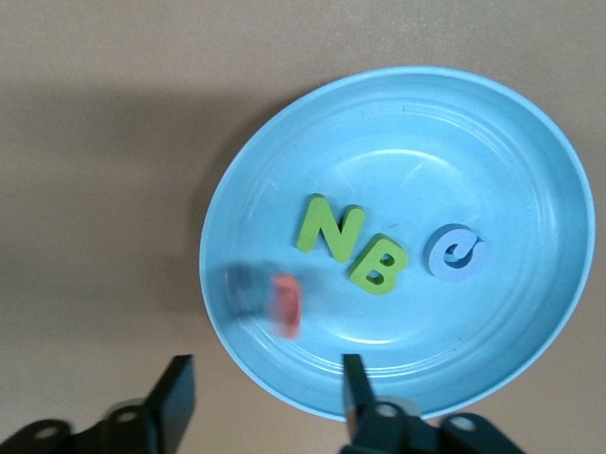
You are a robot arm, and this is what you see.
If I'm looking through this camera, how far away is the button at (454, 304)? Not in the image.
camera to the surface at (456, 147) distance pls Approximately 0.205 meters.
Looking at this photo, what's the depth of the surface at (364, 79)? Approximately 0.171 meters.
